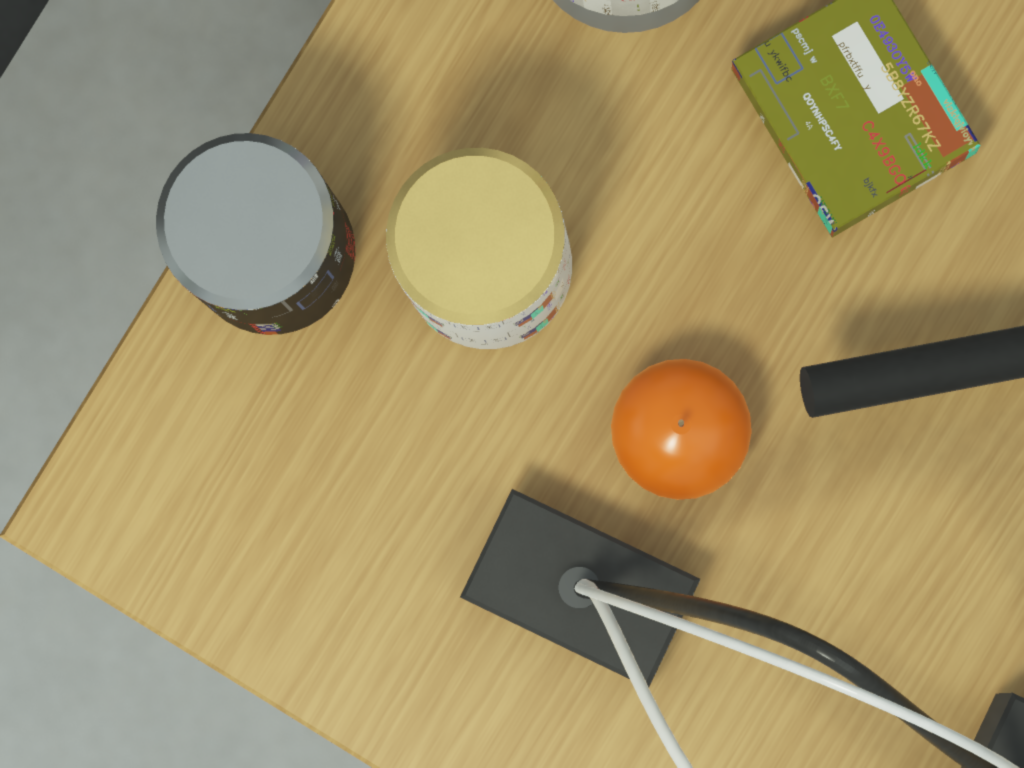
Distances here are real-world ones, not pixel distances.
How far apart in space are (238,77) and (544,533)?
3.398 ft

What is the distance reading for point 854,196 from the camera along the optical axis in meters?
1.569

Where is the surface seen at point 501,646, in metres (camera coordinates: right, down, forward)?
(-0.005, 0.115, 1.585)

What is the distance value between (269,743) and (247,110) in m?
0.441

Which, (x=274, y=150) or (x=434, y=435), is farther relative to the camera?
(x=434, y=435)

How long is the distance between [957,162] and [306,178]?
0.965ft

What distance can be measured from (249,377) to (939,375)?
307 mm

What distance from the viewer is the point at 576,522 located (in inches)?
61.25

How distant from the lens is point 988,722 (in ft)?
5.045

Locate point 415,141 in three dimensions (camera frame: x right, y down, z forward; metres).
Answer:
(-0.043, -0.108, 1.607)

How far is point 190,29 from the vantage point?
2.536m

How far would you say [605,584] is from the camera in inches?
59.74

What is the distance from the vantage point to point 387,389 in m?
1.598

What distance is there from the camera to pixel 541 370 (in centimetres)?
159.5

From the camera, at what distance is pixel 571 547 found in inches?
61.19
